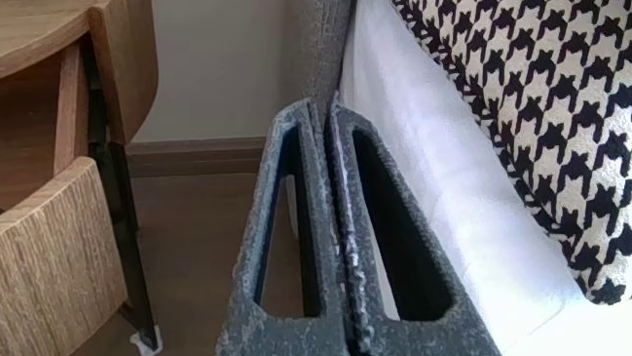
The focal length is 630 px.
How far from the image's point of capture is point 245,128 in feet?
3.72

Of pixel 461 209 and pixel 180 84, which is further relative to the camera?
pixel 180 84

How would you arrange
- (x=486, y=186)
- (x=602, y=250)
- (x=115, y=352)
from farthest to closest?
(x=115, y=352), (x=486, y=186), (x=602, y=250)

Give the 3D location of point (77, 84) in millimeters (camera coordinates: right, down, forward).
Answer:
(-191, -74, 480)

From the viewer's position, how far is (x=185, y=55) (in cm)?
98.4

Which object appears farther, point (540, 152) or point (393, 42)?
point (393, 42)

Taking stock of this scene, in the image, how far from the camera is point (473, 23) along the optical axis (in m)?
0.36

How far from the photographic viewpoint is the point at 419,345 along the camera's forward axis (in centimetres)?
7.6

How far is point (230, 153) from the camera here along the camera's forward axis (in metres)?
1.15

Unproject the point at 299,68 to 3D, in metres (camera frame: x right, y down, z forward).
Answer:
(-0.020, -0.117, 0.670)

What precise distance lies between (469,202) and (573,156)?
3.49 inches

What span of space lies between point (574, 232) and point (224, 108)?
2.776 ft

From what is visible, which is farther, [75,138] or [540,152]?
[75,138]

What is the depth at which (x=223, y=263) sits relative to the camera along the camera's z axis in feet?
3.34

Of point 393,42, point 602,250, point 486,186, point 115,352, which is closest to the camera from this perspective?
point 602,250

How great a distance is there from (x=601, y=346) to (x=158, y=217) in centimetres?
84.3

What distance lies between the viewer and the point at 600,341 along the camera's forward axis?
335 mm

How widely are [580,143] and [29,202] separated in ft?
0.93

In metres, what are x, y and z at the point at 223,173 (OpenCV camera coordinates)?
(-0.172, -0.008, 1.133)

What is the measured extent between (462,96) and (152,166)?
837mm

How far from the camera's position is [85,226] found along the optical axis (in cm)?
37.9

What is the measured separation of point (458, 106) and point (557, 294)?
0.14 m

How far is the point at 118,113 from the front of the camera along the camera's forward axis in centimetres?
54.8
